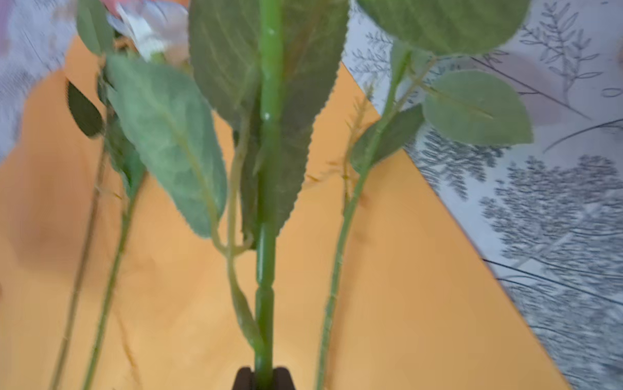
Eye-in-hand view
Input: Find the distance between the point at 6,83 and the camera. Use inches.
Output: approximately 20.1 inches
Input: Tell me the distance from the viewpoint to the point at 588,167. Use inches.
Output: approximately 7.1 inches
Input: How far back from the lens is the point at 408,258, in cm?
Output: approximately 20.7 centimetres
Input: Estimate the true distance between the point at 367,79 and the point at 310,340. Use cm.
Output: approximately 16.2 centimetres
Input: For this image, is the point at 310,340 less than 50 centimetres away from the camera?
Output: yes
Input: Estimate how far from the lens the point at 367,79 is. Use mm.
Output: approximately 234 millimetres
